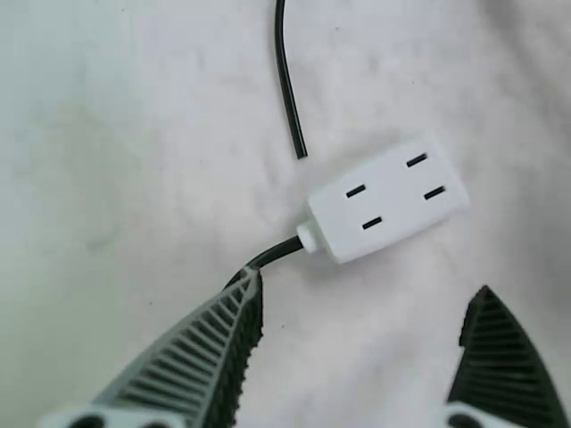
The camera sees the white outlet socket @ x=384, y=201 at a depth of 12.8 cm.
A gripper closing on the white outlet socket @ x=384, y=201 needs an opening of about 2.8 cm.
The longest side of the white outlet socket @ x=384, y=201 is approximately 5.6 cm.
